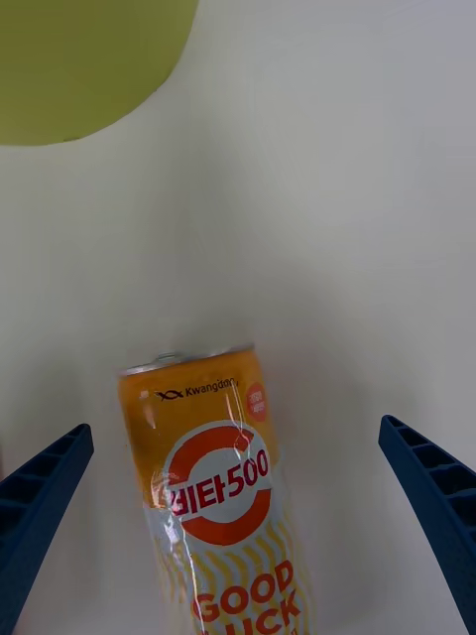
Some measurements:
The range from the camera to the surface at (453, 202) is 17.4 cm.
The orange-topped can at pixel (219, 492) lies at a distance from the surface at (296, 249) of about 10.7 cm.
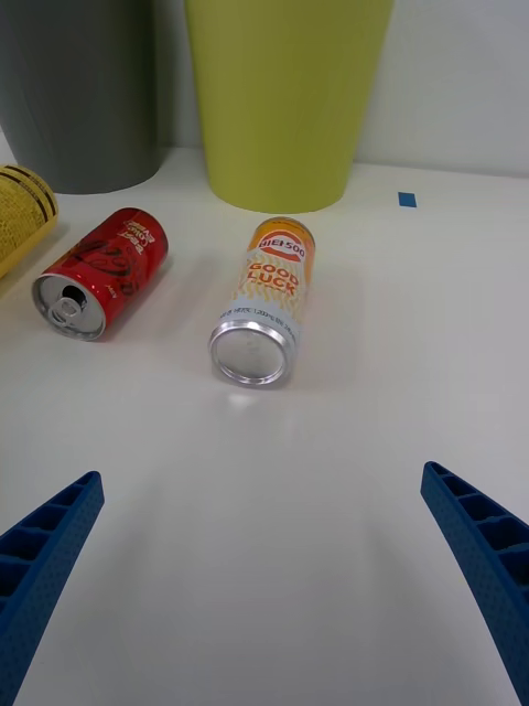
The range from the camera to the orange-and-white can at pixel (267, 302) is 25.1 cm.
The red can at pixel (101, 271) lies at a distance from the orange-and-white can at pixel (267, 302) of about 11.3 cm.
